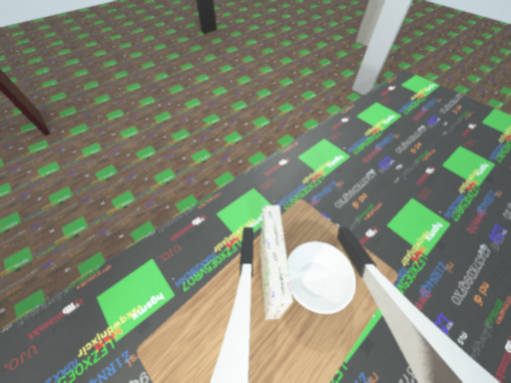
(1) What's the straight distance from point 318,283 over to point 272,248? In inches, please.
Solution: 8 inches.
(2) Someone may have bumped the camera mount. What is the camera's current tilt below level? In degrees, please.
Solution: 56 degrees.
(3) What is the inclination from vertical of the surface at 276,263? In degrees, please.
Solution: 90 degrees.
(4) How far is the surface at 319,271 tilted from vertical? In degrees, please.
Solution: 90 degrees.
